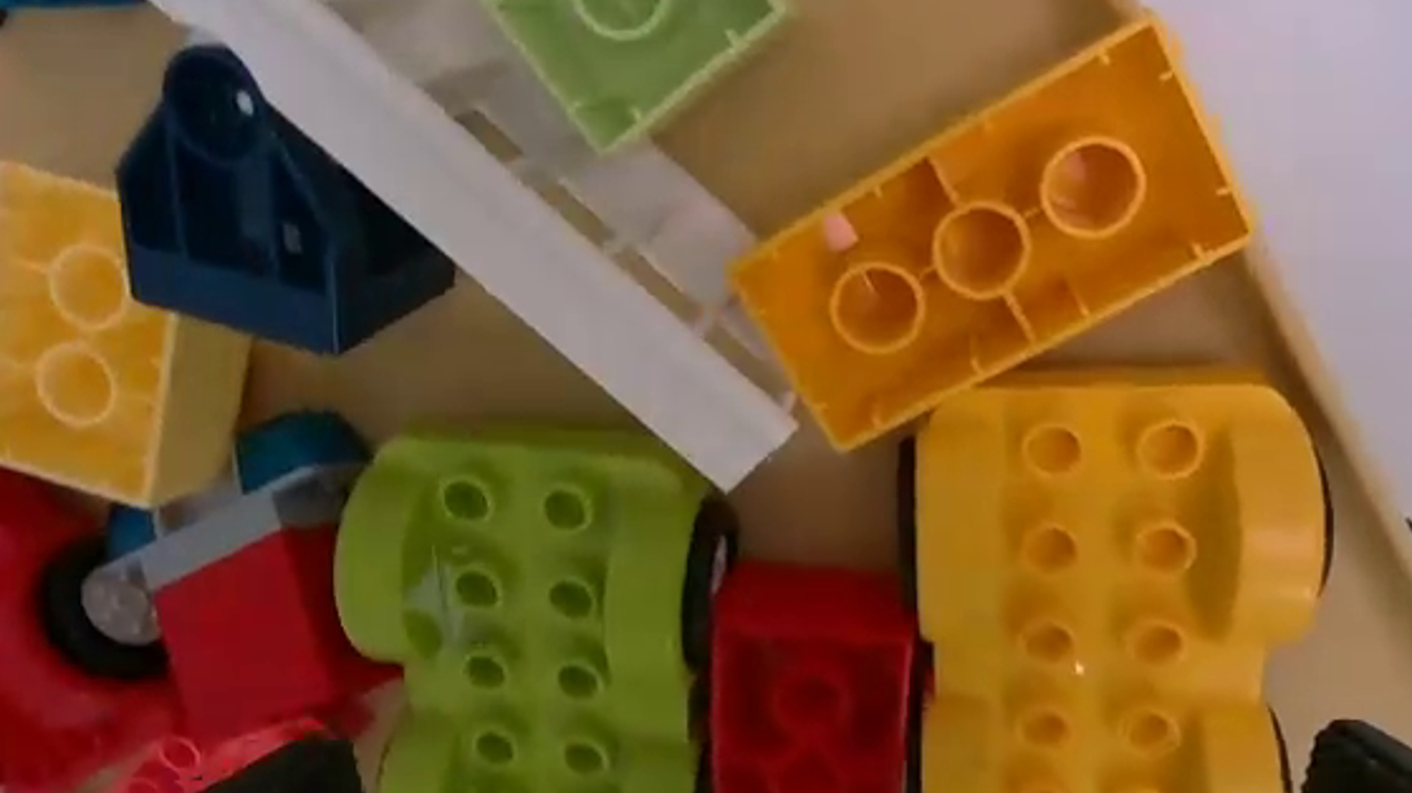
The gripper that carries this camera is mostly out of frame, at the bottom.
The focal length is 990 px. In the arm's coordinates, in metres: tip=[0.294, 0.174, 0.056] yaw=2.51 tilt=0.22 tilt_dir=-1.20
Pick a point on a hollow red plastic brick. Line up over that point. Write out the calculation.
Hollow red plastic brick: at (812, 642)
Spot straight below the gripper: (904, 532)
Error right in the image ≈ -0.014 m
Error up in the image ≈ -0.020 m
Image right, in the arm's axes = (cos(yaw), sin(yaw)) = (cos(2.51), sin(2.51)) = (-0.807, 0.590)
Image up, in the arm's axes = (-sin(yaw), cos(yaw)) = (-0.590, -0.807)
Move = error right × image right + error up × image up = -0.014 × (-0.807, 0.590) + (-0.020) × (-0.590, -0.807) = (0.023, 0.008) m
Target = tip + move = (0.294, 0.174) + (0.023, 0.008) = (0.317, 0.182) m
Length of the move = √(0.023² + 0.008²) = 0.024 m
Already lined up (within 0.02 m)? 0.024 ≥ 0.02, so no
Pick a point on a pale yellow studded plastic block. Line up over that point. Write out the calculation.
Pale yellow studded plastic block: at (119, 392)
Spot straight below the gripper: (904, 532)
Error right in the image ≈ -0.128 m
Error up in the image ≈ 0.016 m
Image right, in the arm's axes = (cos(yaw), sin(yaw)) = (cos(2.51), sin(2.51)) = (-0.807, 0.590)
Image up, in the arm's axes = (-sin(yaw), cos(yaw)) = (-0.590, -0.807)
Move = error right × image right + error up × image up = -0.128 × (-0.807, 0.590) + 0.016 × (-0.590, -0.807) = (0.094, -0.088) m
Target = tip + move = (0.294, 0.174) + (0.094, -0.088) = (0.388, 0.086) m
Length of the move = √(0.094² + (-0.088)²) = 0.129 m
Already lined up (within 0.02 m)? 0.129 ≥ 0.02, so no
